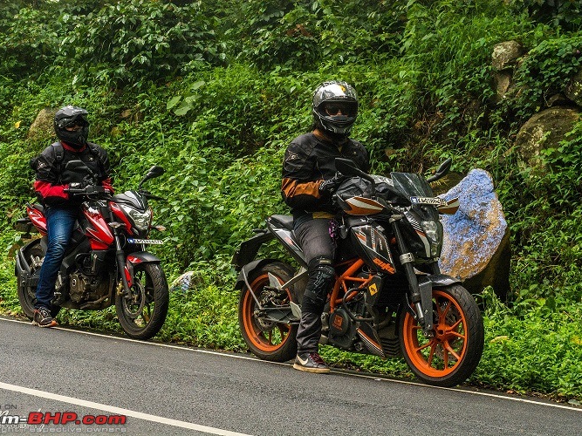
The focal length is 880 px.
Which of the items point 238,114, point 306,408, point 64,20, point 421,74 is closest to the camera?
point 306,408

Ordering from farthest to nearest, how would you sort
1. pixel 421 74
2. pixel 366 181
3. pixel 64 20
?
pixel 64 20 → pixel 421 74 → pixel 366 181

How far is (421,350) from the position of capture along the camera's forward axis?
25.1 feet

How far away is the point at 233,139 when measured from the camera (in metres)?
15.3

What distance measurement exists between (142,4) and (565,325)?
12.0m

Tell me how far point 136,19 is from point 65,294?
8.88 metres

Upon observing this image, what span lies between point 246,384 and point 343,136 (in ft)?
8.06

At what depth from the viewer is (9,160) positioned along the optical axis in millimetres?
17257

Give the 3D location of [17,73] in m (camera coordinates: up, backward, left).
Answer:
(3.37, -20.43, 6.38)

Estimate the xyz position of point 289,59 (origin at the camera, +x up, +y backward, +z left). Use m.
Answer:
(2.95, -16.28, 0.03)

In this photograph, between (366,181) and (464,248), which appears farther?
(464,248)

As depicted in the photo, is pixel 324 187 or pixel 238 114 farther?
pixel 238 114

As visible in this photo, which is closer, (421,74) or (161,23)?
(421,74)

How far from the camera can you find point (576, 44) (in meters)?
11.6

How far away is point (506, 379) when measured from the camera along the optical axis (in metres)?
7.22

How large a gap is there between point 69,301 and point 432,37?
276 inches

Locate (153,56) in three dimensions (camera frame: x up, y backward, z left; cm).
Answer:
(321, -1737, 274)

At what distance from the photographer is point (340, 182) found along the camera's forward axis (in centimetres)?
750

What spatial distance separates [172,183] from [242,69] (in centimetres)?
378

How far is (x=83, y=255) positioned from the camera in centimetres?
998

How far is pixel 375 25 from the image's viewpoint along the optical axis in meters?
16.0

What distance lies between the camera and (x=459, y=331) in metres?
6.87

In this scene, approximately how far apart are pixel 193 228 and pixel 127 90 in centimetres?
613
